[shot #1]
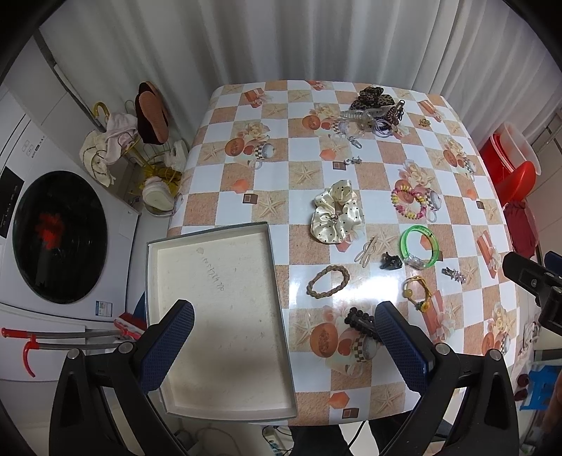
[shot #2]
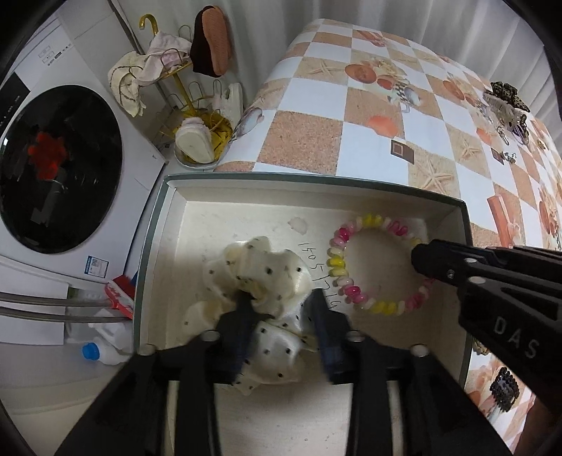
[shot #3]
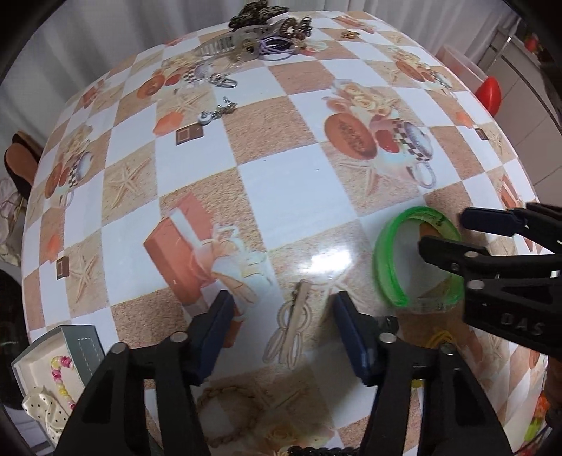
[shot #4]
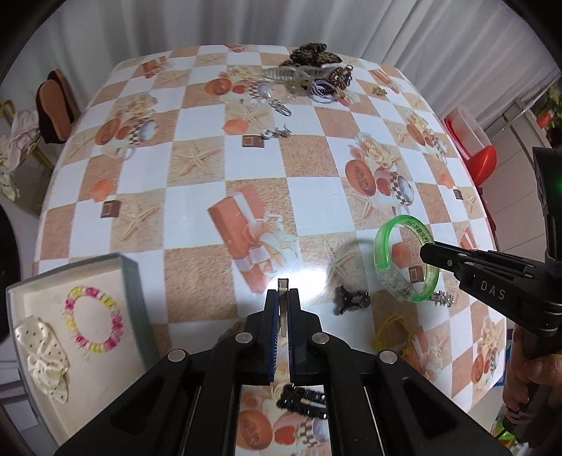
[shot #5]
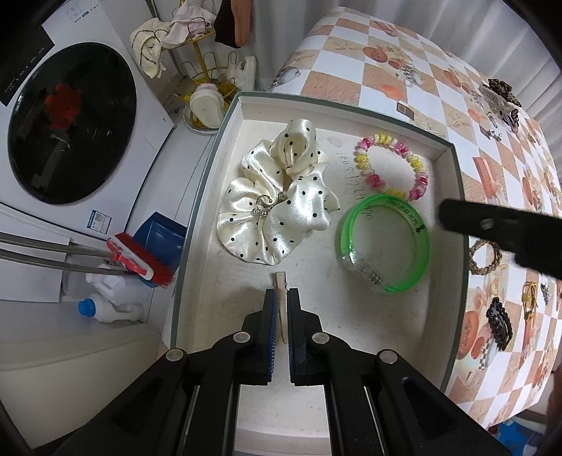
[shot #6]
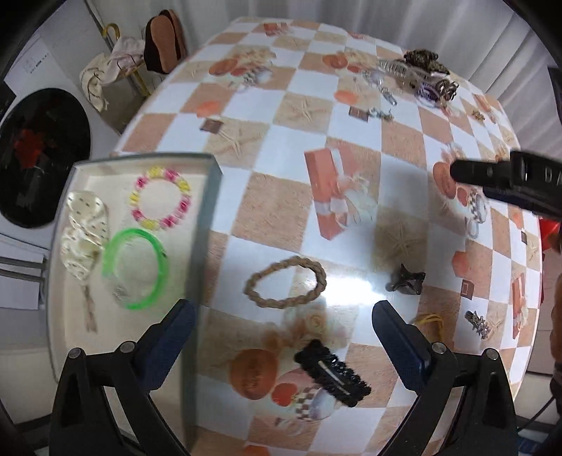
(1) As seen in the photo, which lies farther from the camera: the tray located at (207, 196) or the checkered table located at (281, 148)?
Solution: the checkered table
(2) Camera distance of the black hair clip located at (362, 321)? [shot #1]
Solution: approx. 11.5 inches
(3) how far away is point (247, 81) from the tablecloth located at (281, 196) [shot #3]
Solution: approx. 5.6 inches
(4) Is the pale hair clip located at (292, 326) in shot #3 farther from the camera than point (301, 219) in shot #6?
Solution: no
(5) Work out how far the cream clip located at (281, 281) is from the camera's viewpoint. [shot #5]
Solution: approx. 6.0 inches
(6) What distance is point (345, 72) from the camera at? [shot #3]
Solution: approx. 7.3 inches
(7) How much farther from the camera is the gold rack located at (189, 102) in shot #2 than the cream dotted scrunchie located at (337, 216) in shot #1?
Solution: 13.4 inches
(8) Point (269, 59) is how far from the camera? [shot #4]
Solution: approx. 12.3 inches
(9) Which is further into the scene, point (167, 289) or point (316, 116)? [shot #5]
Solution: point (167, 289)
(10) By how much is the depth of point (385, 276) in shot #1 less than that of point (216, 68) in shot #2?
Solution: 6.2 inches
